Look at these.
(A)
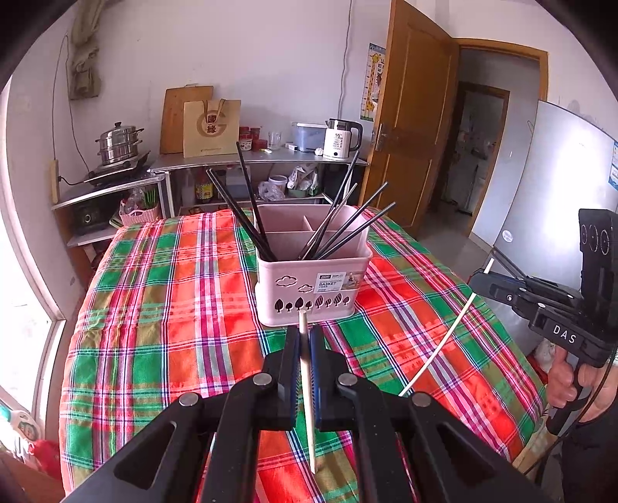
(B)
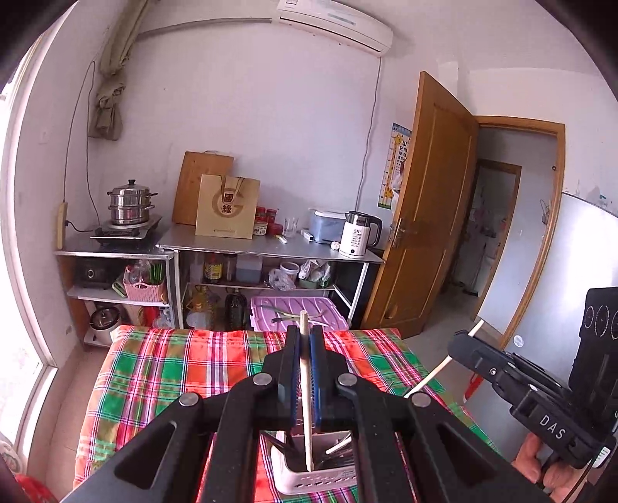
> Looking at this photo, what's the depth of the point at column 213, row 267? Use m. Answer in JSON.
{"result_m": 1.366}
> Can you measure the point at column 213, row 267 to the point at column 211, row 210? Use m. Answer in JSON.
{"result_m": 0.387}
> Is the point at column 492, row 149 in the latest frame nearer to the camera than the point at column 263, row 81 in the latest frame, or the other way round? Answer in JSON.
{"result": "point at column 263, row 81 in the latest frame"}
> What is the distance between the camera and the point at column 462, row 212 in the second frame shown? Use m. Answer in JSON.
{"result_m": 1.541}
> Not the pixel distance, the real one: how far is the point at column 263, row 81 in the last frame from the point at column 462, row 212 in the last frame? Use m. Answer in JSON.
{"result_m": 1.712}
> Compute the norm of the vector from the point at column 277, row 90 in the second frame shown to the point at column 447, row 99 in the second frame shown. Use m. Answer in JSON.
{"result_m": 1.129}
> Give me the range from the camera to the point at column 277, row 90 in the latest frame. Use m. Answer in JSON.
{"result_m": 1.173}
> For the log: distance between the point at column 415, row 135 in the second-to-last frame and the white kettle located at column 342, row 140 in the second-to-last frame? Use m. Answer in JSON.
{"result_m": 0.617}
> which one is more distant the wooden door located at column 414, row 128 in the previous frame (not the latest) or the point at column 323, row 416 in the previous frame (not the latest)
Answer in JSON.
{"result": "wooden door located at column 414, row 128 in the previous frame (not the latest)"}
